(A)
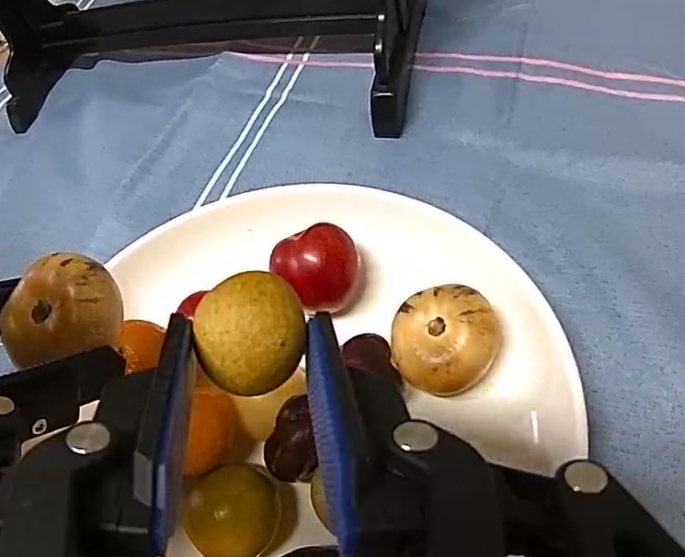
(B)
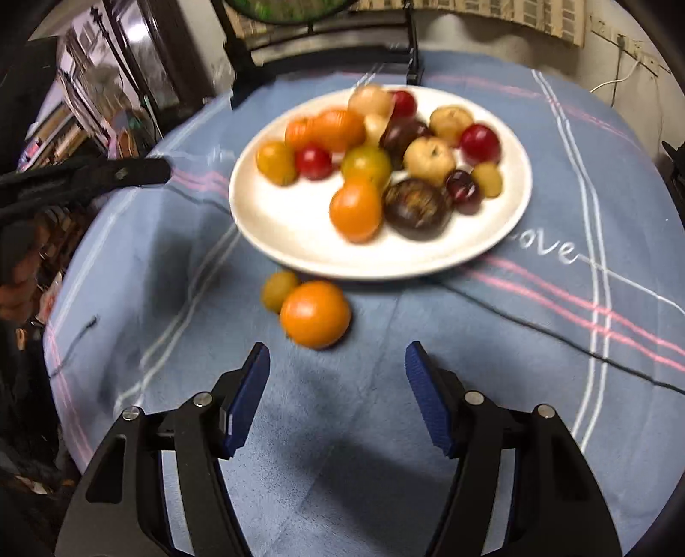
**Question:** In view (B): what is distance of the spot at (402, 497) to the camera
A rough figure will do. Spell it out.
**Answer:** Ten centimetres.

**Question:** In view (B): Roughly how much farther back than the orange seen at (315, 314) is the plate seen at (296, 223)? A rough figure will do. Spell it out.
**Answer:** Six centimetres.

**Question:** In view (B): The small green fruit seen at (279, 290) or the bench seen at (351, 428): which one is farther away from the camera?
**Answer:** The small green fruit.

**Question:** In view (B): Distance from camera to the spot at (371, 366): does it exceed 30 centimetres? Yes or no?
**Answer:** No.

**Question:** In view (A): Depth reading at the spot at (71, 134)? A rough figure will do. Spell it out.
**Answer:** Forty-one centimetres.

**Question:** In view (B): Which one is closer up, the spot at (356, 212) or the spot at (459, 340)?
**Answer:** The spot at (459, 340).

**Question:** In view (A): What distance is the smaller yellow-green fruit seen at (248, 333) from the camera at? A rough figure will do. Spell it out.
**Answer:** Eleven centimetres.

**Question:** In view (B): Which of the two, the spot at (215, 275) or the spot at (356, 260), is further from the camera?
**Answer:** The spot at (215, 275).

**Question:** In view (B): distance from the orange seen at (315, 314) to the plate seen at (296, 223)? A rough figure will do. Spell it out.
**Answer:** Nine centimetres.

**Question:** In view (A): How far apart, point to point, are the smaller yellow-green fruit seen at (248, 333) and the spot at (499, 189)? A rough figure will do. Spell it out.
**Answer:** Twenty-two centimetres.

